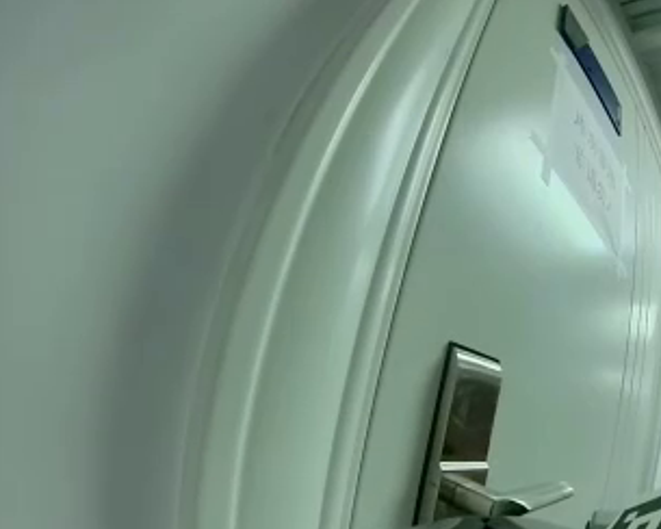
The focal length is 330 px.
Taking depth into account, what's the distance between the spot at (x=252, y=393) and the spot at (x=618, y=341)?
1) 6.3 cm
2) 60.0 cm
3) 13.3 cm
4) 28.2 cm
2) 60.0 cm
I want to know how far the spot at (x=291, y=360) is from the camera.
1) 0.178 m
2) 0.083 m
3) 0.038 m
1) 0.178 m
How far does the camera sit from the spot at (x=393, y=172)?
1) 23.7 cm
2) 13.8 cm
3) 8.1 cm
1) 23.7 cm
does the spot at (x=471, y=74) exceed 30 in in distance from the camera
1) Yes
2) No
2) No
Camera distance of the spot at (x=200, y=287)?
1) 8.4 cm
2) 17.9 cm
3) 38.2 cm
2) 17.9 cm
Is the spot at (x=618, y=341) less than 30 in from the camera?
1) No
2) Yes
2) Yes
